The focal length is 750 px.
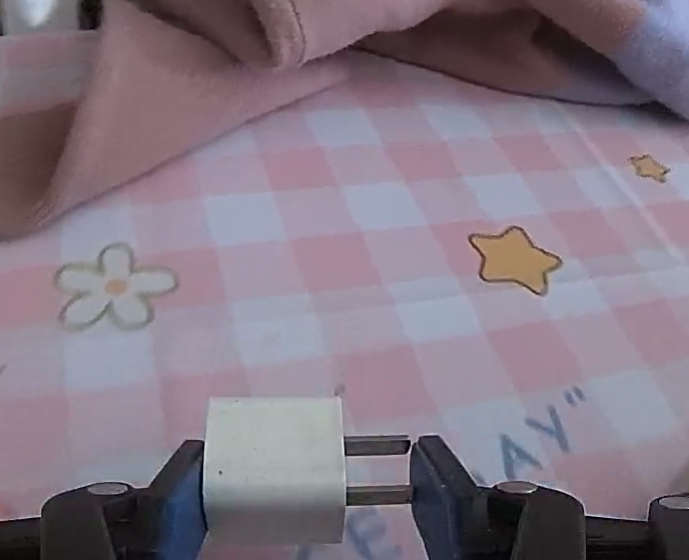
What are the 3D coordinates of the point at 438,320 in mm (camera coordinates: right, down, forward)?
(30, 13, 243)

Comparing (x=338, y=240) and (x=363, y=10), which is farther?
(x=363, y=10)

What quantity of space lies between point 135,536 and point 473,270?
18.7cm

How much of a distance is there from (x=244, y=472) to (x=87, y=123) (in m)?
0.164

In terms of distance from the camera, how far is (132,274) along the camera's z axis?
0.779ft

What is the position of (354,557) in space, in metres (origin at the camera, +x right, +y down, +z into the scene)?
(0.003, 0.070, 0.182)

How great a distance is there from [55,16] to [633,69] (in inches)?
11.15

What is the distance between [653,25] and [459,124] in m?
0.106

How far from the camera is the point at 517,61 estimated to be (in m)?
0.345

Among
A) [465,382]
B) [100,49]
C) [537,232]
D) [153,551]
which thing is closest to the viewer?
[153,551]

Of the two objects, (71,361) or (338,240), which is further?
(338,240)

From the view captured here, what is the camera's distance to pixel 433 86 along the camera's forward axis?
34.8 cm

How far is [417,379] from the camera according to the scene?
8.84 inches

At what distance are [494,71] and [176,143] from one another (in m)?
0.163

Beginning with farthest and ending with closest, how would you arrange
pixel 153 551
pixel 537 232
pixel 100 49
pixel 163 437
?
pixel 537 232 → pixel 100 49 → pixel 163 437 → pixel 153 551

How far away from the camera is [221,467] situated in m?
0.118

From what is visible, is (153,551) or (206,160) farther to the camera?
(206,160)

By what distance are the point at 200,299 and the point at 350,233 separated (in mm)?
61

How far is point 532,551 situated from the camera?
8.4 cm

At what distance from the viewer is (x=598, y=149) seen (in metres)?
0.333

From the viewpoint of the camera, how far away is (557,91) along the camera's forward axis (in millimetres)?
352

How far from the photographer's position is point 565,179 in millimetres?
310

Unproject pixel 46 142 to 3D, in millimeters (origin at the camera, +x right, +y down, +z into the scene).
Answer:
(-110, -51, 259)
